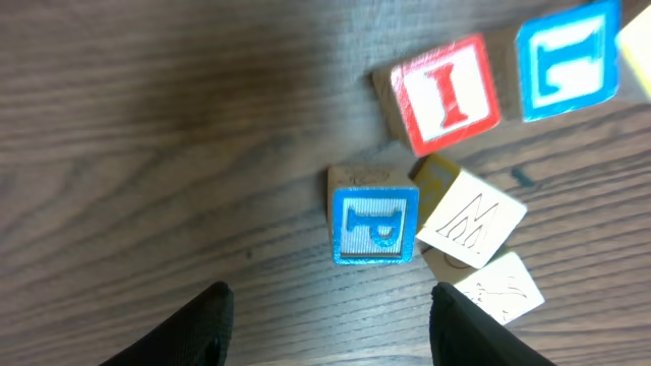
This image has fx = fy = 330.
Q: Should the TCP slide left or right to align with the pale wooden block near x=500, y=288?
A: right
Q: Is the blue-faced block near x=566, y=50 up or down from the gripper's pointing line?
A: up
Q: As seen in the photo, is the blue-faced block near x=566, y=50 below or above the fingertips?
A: above
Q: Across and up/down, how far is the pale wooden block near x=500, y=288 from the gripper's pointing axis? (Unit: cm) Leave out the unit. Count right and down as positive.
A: 7.0, 2.2
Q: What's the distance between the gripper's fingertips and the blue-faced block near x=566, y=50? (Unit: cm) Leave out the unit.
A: 10.6
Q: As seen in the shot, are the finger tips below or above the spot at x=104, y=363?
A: above
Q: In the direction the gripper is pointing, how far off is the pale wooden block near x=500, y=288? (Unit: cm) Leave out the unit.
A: 2.8
